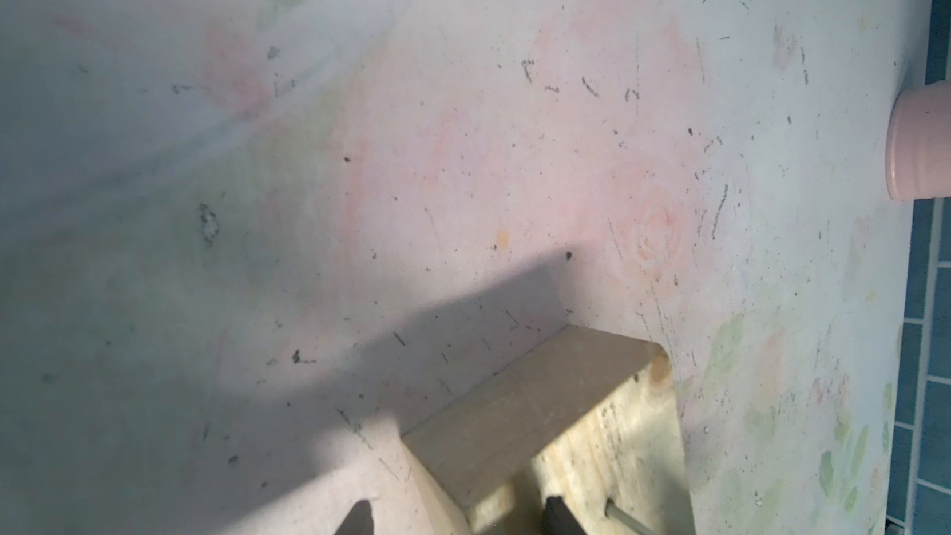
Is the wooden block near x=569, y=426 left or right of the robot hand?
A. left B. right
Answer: B
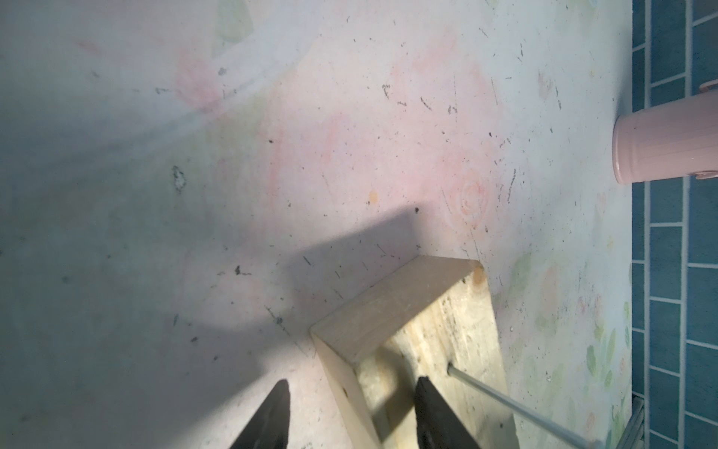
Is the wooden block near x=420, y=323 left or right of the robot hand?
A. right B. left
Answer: A
